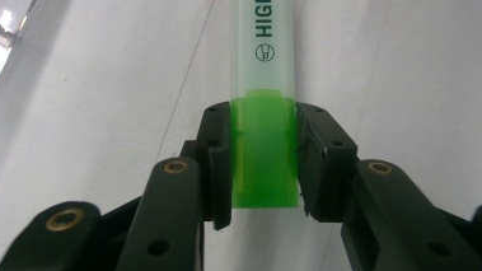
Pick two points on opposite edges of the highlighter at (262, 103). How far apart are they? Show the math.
Physical size ~ 2.2 cm
Opposite edges: (230, 104), (295, 103)
Size in the image = sqrt((295 - 230)**2 + (104 - 103)**2) = 65 px
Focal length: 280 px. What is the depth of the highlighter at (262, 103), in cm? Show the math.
Distance from the camera = focal length * physical size / size in the image = 280 * 2.2 / 65 = 9.5 cm
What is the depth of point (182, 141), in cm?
14.3
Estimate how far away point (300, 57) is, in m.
0.143
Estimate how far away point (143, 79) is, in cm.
15.1
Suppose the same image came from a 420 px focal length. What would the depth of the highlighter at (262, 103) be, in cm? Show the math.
Distance from the camera = focal length * physical size / size in the image = 420 * 2.2 / 65 = 14.2 cm
